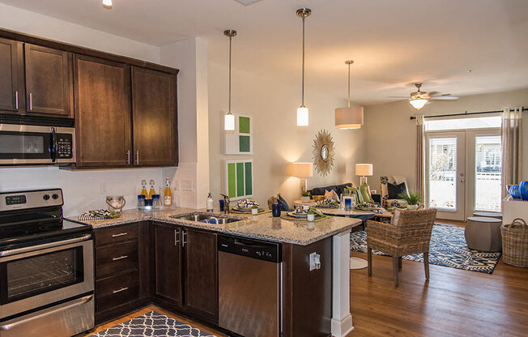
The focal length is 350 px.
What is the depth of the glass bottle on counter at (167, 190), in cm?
408.6
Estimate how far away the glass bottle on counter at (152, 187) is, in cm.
401.6
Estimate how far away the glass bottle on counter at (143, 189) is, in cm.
402.7
